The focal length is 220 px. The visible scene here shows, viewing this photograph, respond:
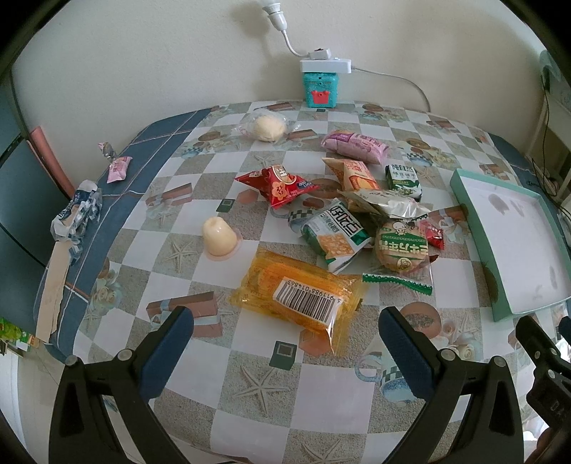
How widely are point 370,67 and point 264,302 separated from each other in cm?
57.6

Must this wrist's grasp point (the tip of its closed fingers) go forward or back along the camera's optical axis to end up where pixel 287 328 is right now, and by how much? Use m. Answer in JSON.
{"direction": "forward", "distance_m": 0.061}

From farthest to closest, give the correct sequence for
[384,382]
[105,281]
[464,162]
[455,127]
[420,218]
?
[455,127] → [464,162] → [105,281] → [420,218] → [384,382]

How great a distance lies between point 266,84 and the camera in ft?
1.53

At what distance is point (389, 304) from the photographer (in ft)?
0.63

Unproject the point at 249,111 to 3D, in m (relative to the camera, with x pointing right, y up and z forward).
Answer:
(-0.087, 0.339, 0.474)

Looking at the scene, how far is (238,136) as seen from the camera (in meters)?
0.40

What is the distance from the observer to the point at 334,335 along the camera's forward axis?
6.35 inches

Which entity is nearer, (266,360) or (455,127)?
(266,360)

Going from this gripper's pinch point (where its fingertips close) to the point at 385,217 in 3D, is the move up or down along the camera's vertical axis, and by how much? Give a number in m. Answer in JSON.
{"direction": "up", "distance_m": 0.061}

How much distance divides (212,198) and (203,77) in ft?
1.50

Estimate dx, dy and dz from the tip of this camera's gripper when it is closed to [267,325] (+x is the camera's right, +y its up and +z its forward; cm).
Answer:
(-1.6, -4.0, 6.5)

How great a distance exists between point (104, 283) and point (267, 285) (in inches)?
10.38

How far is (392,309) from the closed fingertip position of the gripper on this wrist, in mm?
64

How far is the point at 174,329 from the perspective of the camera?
84 mm

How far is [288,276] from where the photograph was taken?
178 mm

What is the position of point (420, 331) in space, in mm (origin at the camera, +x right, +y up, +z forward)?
(132, -83, 172)

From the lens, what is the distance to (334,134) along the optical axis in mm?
307

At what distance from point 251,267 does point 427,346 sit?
0.15m

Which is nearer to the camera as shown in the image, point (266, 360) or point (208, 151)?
point (266, 360)

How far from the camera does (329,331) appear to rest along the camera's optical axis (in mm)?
157

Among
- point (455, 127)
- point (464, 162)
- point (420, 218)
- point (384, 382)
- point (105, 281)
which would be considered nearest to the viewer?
point (384, 382)

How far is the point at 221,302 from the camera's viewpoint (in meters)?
0.21

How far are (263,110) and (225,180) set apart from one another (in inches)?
6.37

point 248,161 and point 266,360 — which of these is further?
point 248,161

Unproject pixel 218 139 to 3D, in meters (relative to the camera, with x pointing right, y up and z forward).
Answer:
(-0.137, 0.221, 0.404)

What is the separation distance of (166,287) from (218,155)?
10.04 inches
